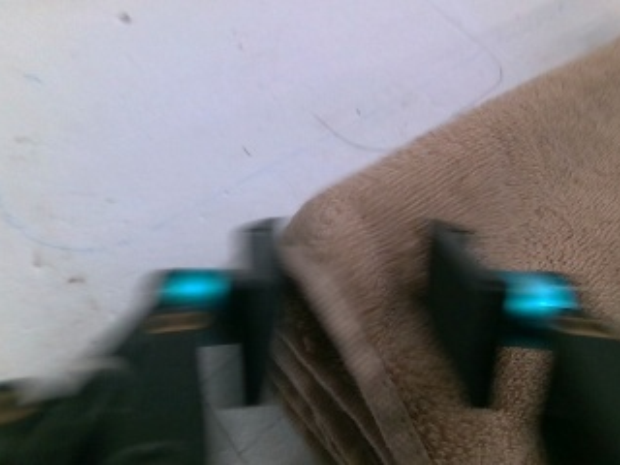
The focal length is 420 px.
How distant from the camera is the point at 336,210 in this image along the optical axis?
0.13m

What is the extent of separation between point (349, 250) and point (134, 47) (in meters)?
0.16

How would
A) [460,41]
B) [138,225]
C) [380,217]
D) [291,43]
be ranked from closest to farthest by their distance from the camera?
[380,217]
[138,225]
[291,43]
[460,41]

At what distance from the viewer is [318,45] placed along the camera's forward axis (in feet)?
0.77

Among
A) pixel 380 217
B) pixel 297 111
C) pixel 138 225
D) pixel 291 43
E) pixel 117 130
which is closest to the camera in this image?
pixel 380 217

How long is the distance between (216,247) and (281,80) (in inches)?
4.02

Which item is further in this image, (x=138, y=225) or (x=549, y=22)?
(x=549, y=22)

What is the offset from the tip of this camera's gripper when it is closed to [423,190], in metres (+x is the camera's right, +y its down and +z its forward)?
(0.028, -0.022, 0.030)

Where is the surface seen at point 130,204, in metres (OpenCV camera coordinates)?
(-0.067, -0.011, 0.158)

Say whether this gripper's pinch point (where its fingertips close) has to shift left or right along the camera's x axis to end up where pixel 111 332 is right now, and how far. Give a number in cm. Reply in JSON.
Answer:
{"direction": "left", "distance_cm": 7.3}

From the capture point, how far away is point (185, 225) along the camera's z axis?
0.517 feet

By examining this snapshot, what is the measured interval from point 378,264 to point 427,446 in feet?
0.16

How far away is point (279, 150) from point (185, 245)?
63 mm

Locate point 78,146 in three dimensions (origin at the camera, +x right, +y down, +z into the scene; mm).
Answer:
(-92, -34, 166)

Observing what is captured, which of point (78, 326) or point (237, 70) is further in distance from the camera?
point (237, 70)

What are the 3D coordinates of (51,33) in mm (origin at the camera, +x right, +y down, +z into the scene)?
(-120, -92, 195)

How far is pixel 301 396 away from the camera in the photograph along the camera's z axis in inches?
4.47

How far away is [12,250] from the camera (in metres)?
0.14

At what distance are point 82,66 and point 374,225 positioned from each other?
154 mm

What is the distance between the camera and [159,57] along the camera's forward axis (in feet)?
0.66

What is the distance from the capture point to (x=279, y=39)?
230mm

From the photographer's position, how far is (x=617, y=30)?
342mm

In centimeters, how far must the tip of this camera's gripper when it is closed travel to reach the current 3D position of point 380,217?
2.5

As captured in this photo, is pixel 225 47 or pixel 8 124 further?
pixel 225 47

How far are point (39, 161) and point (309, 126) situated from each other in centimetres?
11.2

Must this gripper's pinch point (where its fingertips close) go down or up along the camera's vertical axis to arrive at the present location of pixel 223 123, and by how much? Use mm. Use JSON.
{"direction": "up", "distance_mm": 57}

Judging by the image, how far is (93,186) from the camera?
158 millimetres
